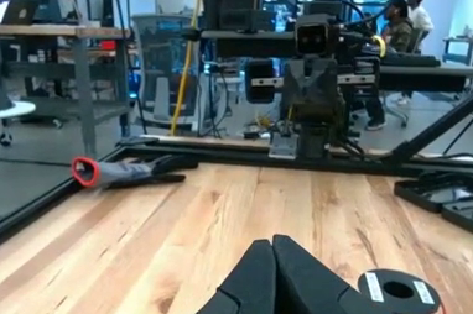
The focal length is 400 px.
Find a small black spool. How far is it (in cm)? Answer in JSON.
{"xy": [404, 294], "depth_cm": 35.5}
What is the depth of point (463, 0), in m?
4.786
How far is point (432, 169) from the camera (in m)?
0.729
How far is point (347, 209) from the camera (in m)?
0.602
